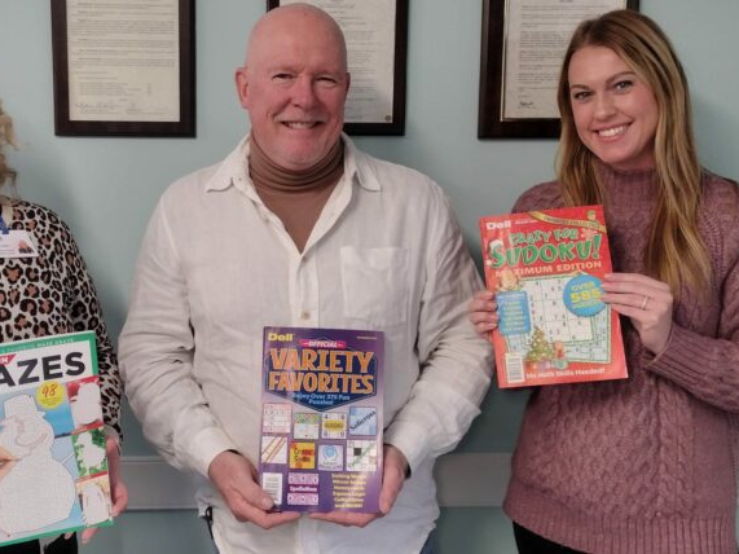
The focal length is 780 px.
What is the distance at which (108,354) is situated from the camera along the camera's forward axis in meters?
1.64

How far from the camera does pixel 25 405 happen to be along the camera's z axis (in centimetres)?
133

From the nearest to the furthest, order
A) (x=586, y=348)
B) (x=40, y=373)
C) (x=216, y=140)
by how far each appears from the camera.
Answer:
(x=40, y=373), (x=586, y=348), (x=216, y=140)

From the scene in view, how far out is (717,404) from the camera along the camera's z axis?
64.7 inches

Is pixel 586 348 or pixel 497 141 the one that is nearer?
pixel 586 348

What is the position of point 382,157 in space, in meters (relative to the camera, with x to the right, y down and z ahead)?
(0.03, -0.33, 2.18)

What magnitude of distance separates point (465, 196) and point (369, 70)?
1.43ft

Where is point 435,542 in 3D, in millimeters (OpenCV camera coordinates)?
(181, 749, 2239)

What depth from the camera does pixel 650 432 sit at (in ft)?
5.52

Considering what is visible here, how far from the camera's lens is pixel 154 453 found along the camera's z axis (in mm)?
2158

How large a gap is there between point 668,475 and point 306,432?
2.43 feet

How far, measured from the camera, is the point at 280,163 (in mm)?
1738

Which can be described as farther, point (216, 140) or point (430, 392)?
point (216, 140)

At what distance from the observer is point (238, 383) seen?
1.73 meters

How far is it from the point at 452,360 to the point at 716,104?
43.9 inches

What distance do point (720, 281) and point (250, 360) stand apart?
988 mm

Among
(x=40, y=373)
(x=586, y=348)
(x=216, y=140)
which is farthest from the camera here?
(x=216, y=140)

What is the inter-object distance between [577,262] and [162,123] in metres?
1.12

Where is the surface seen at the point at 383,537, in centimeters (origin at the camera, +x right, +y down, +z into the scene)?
(3, 59, 179)

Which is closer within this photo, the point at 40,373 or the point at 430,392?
the point at 40,373

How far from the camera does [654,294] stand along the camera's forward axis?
1.60 meters

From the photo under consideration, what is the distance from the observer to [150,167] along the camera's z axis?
2.07 metres

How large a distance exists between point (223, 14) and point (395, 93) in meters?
0.51
